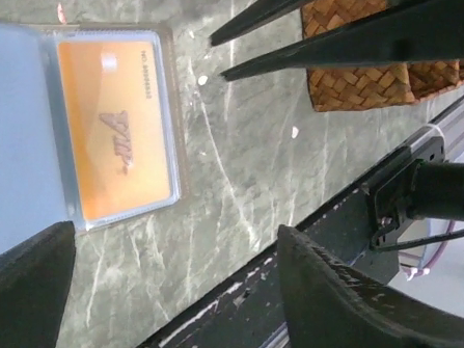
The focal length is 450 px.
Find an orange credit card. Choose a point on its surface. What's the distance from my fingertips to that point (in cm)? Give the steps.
Where the fingertips would meet: pixel (174, 233), depth ~ 14.9 cm
Orange credit card: pixel (107, 68), depth ~ 22.3 cm
Ahead = object depth - fingertip depth = 22.3 - 14.9 = 7.4 cm
Right of the fingertips ~ -3.6 cm
Down from the fingertips ~ -7.3 cm
Total distance = sqrt(ahead**2 + right**2 + down**2) = sqrt(7.4**2 + (-3.6)**2 + (-7.3)**2) = 11.0 cm
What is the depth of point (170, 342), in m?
0.278
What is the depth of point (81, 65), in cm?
21.3
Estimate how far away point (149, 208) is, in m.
0.245
